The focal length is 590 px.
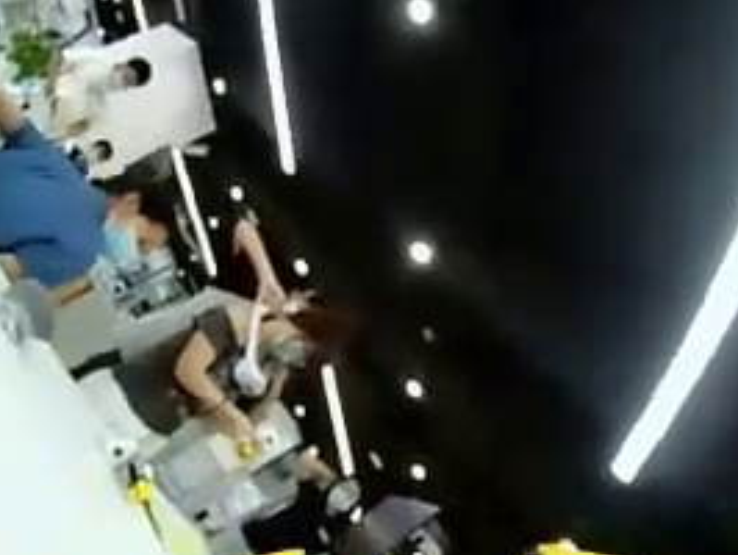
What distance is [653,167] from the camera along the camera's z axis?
215.2cm

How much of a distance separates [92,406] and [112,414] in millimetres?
121

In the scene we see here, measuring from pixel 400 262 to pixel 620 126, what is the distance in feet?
6.889

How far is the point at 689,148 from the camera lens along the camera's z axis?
1.972 m

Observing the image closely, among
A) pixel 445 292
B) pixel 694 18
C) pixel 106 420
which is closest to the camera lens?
pixel 106 420

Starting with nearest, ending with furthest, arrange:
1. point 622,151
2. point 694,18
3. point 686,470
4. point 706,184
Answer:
point 694,18 < point 706,184 < point 622,151 < point 686,470

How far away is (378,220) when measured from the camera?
403.7cm

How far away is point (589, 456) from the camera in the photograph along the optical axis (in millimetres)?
3346

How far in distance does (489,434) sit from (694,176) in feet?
8.837

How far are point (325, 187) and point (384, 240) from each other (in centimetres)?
66.1

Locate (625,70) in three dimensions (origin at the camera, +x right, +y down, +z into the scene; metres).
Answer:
(0.990, -0.811, 2.038)

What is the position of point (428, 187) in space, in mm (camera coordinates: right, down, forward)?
(348, -531, 3426)

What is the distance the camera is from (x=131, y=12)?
573.1 centimetres

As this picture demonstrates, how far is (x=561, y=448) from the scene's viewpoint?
354.3 cm

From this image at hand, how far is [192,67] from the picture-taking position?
5558 mm

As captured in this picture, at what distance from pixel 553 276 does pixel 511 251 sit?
11.18 inches

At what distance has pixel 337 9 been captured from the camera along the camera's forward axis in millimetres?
3302

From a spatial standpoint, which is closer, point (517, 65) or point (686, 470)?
point (517, 65)

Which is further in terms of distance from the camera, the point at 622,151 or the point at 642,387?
the point at 642,387

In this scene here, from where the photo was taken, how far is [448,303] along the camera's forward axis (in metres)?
3.822

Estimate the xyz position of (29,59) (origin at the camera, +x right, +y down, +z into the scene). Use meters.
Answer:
(-1.792, -1.126, 2.554)

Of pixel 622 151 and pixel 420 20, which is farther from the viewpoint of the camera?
pixel 420 20

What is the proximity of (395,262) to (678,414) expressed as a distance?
2293 mm
